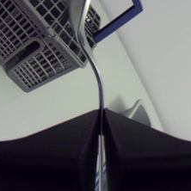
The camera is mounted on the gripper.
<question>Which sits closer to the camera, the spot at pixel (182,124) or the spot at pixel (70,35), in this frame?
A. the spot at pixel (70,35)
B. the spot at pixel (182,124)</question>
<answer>A</answer>
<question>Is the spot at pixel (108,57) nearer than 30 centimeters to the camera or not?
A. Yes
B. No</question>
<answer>B</answer>
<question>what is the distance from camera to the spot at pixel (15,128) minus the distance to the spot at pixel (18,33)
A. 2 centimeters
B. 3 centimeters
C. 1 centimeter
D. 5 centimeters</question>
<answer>D</answer>
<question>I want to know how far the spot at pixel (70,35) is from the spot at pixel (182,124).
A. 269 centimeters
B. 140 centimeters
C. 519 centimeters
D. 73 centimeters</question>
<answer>D</answer>
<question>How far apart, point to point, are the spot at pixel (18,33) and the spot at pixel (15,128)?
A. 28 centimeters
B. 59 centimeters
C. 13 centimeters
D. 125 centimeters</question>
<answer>C</answer>
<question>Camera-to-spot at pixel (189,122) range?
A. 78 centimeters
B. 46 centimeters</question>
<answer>A</answer>
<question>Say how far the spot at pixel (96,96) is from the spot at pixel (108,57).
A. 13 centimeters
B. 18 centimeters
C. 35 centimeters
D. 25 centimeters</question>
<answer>B</answer>
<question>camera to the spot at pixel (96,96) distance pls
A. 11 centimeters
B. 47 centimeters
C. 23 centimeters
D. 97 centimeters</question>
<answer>B</answer>
